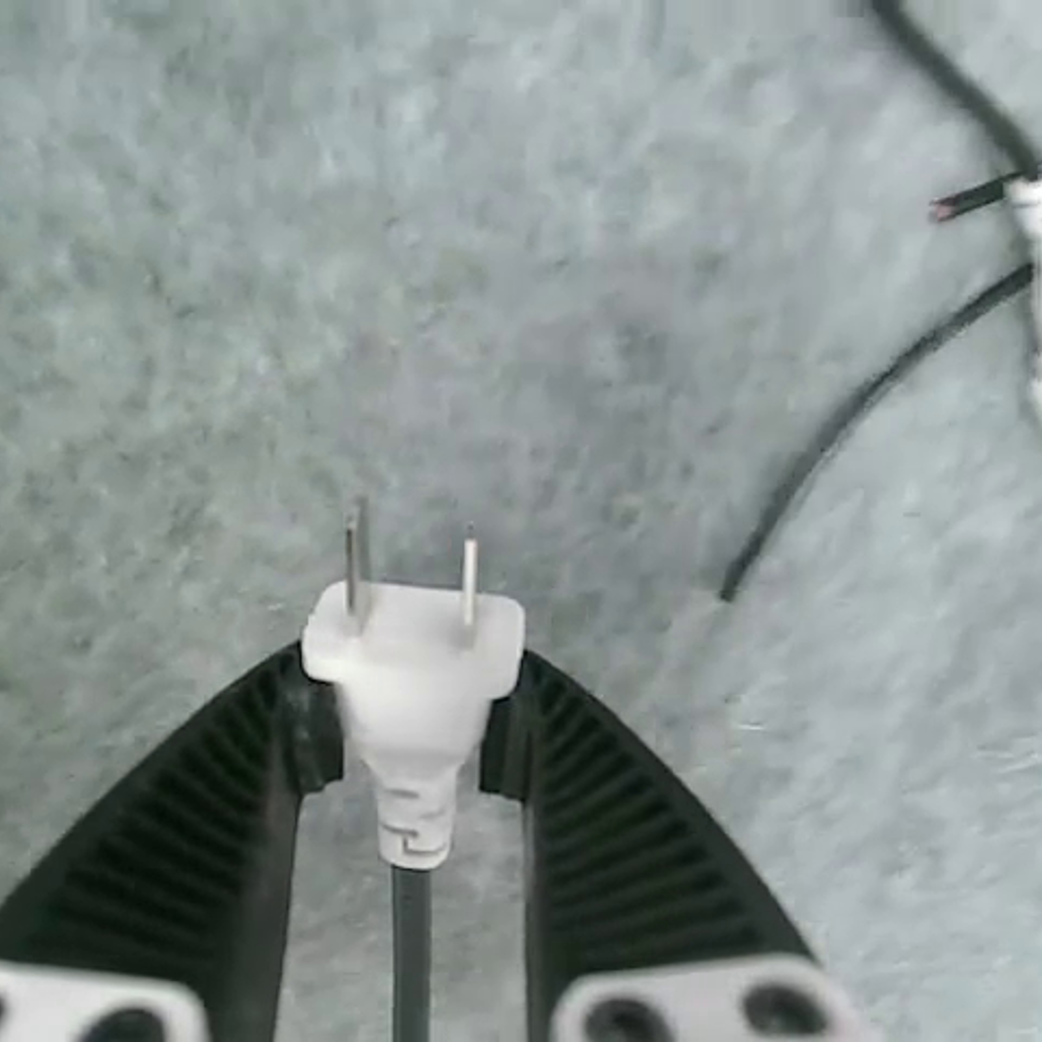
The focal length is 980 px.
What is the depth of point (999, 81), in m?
0.163
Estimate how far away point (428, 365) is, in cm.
15.8
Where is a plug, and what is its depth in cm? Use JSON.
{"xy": [415, 661], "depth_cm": 11.0}
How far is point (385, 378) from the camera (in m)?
0.157
